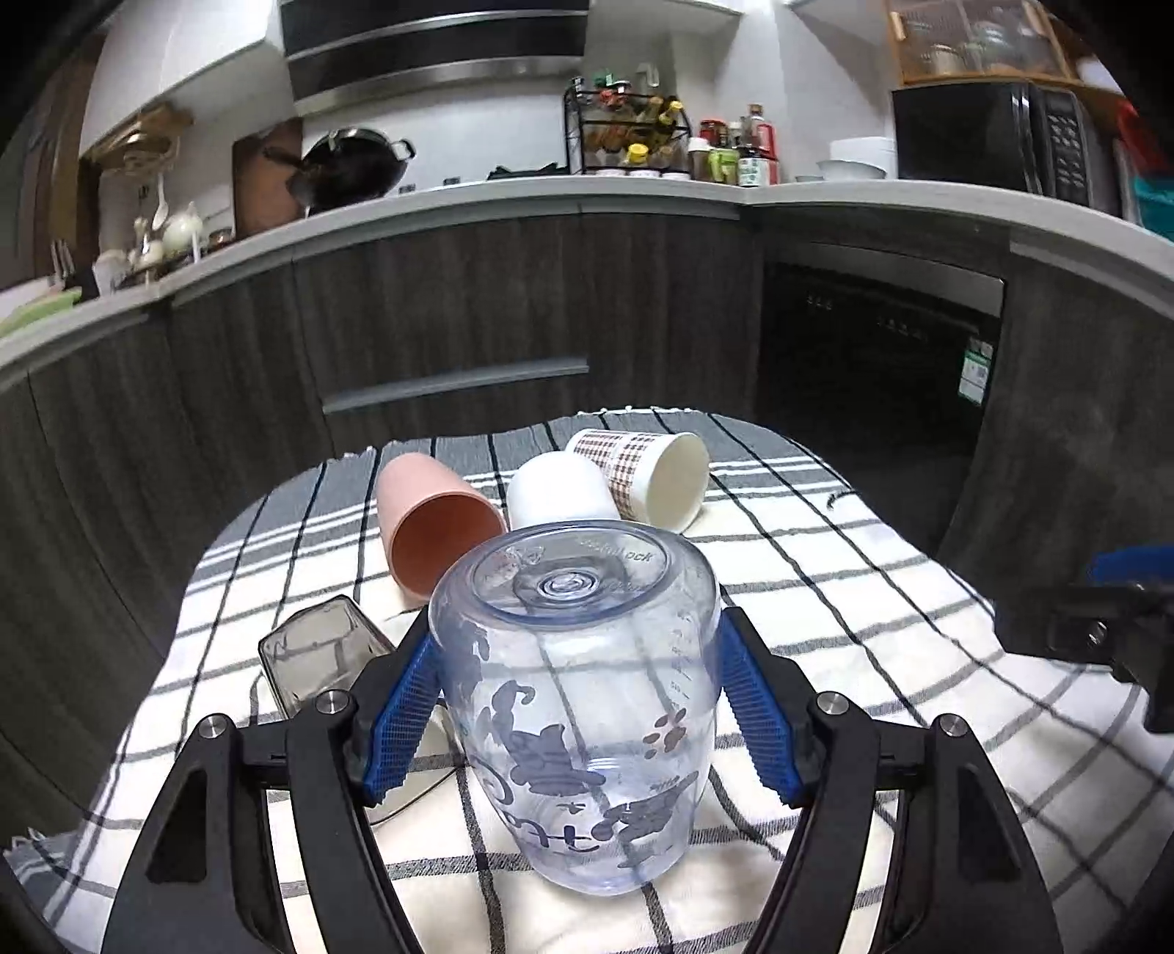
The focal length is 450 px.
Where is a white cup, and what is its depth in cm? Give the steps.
Pixel: (560, 485)
Edge pixels: (506, 494), (607, 483)
Size in pixels = √((607 − 506)² + (494 − 483)²) = 102 px
Actual size ≈ 6.2 cm
Distance from the camera = focal length × actual size ÷ size in pixels = 450 × 6.2 ÷ 102 = 27.4 cm
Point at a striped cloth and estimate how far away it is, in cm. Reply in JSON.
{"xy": [837, 594], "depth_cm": 24.9}
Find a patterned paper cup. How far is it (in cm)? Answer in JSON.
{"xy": [658, 475], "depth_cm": 28.2}
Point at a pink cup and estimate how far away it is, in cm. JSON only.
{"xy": [434, 518], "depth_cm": 27.8}
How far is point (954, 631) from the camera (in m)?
0.20
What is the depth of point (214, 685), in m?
0.19
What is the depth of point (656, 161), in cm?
100.8
